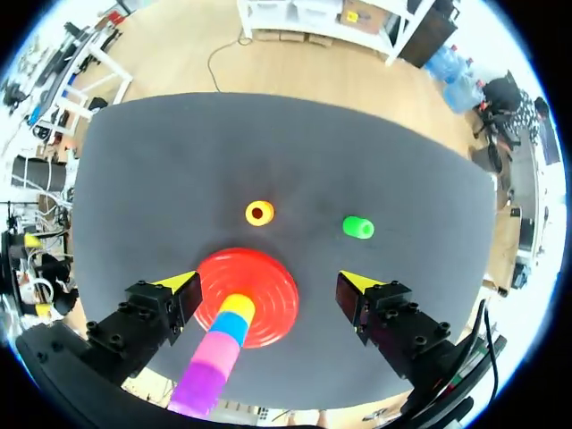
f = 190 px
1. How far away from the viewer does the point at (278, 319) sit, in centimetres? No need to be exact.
24 centimetres
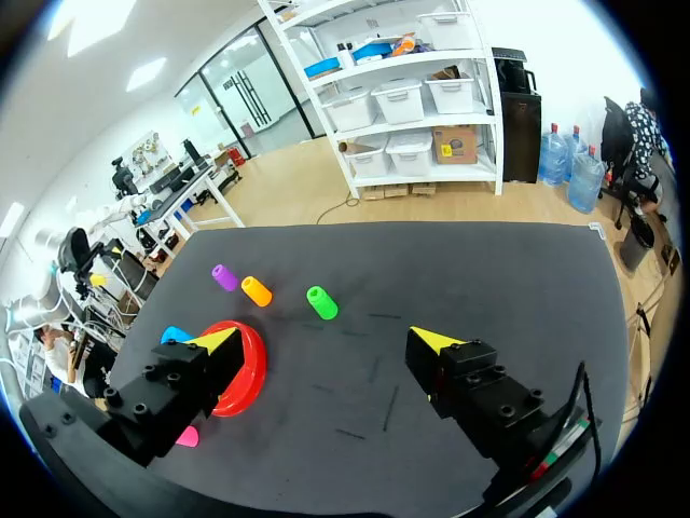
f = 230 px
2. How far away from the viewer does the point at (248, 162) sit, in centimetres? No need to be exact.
405 centimetres
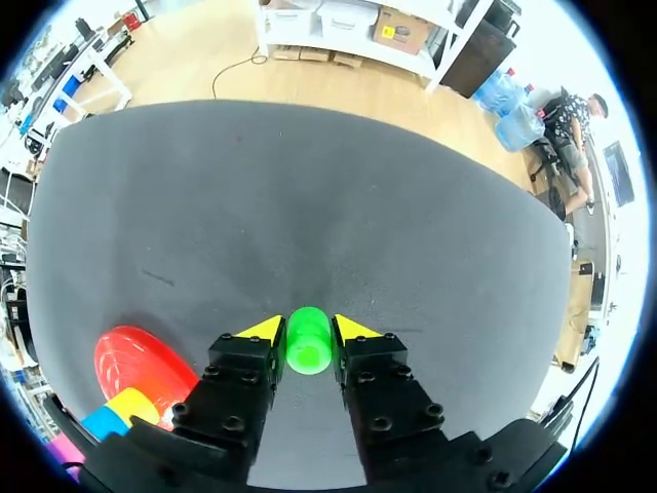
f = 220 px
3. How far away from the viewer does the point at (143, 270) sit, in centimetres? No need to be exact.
16 centimetres
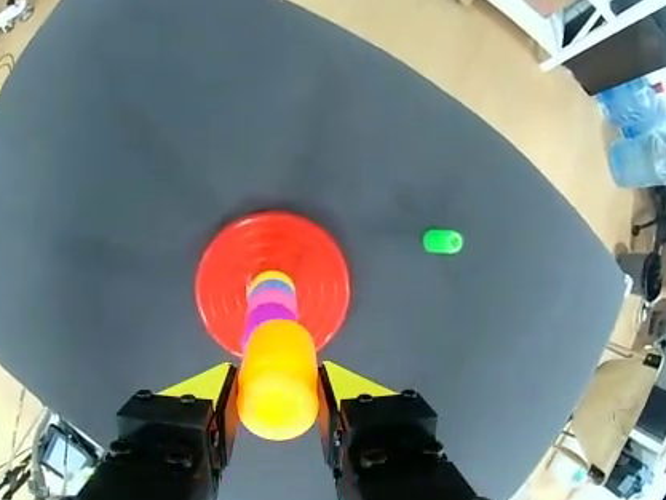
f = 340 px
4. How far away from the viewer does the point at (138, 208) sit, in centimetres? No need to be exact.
34 centimetres
